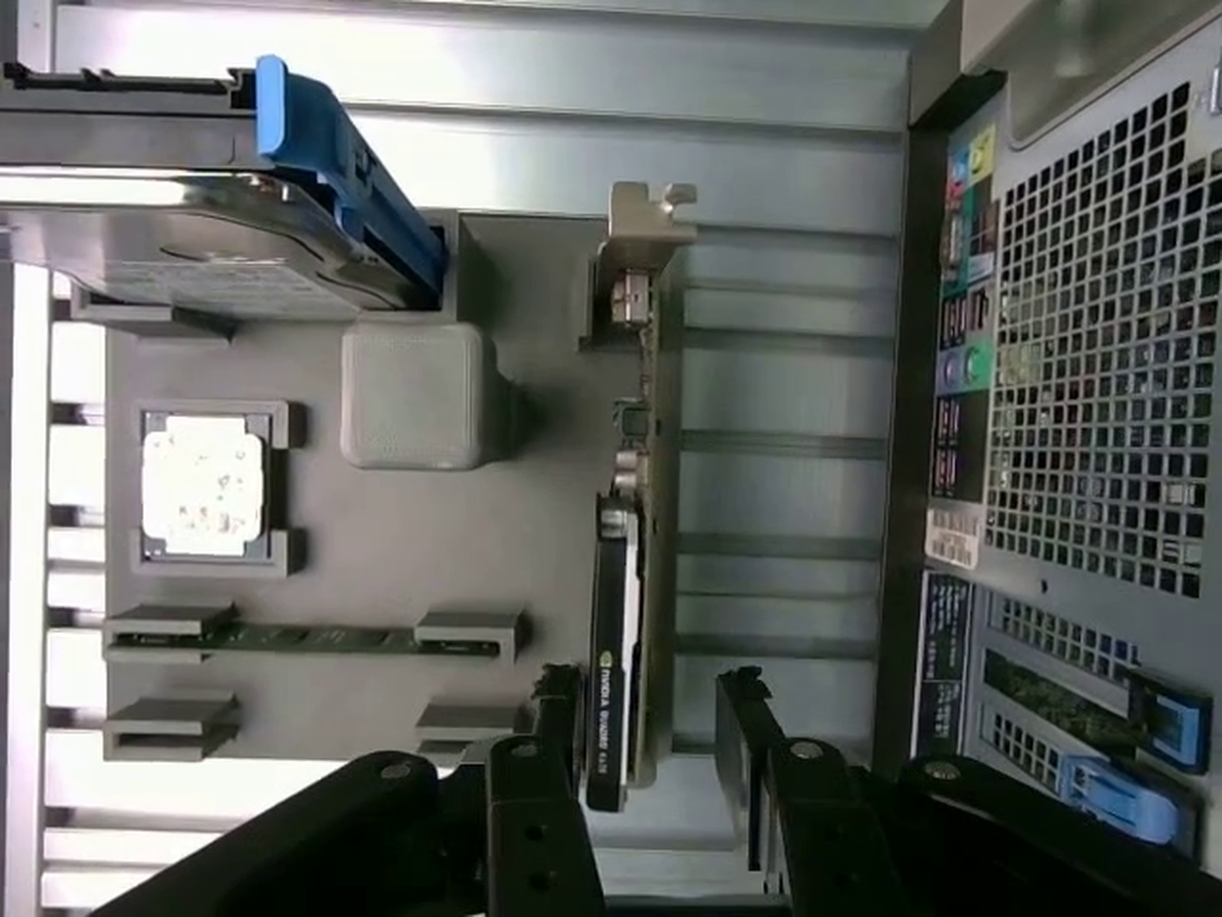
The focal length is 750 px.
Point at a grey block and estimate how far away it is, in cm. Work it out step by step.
Location: (415, 396)
Edge pixels: (429, 323), (429, 469)
Apparent size = 469 - 323 = 146 px
True size ≈ 2.8 cm
Distance = focal length × true size / apparent size = 750 × 2.8 / 146 = 14.4 cm
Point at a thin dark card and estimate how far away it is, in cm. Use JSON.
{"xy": [615, 612], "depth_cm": 21.4}
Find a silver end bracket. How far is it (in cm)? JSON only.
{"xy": [638, 241], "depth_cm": 16.9}
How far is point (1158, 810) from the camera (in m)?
0.16
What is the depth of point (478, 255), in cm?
27.3
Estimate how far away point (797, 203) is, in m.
0.29
